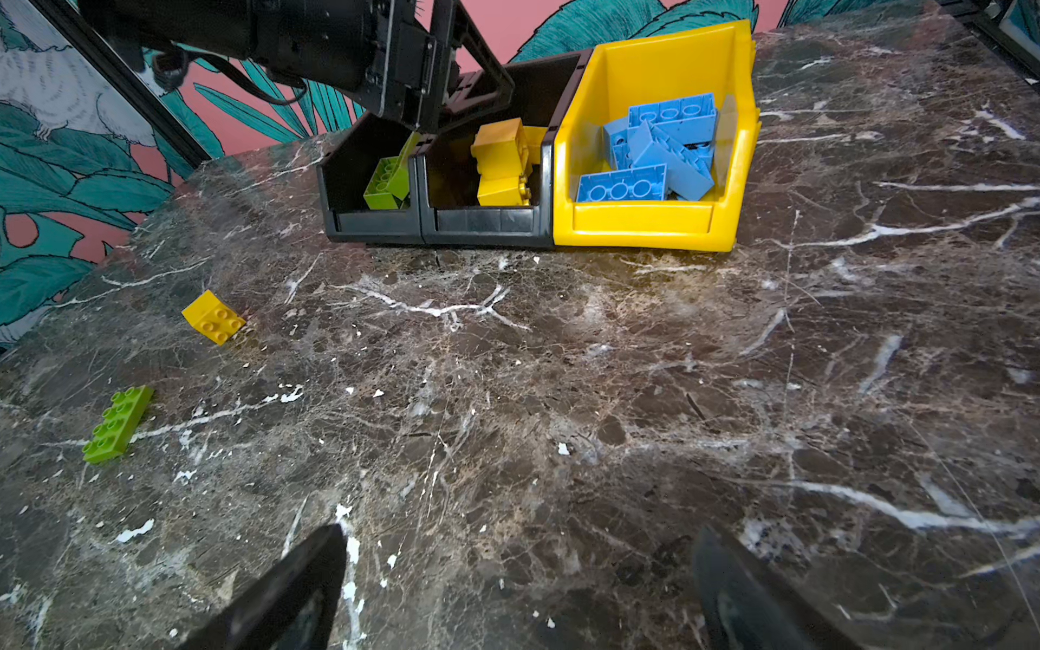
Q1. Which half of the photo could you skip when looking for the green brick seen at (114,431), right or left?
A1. Right.

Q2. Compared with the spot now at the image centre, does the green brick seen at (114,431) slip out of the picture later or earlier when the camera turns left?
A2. Later.

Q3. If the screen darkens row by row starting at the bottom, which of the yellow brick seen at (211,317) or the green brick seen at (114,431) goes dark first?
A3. The green brick.

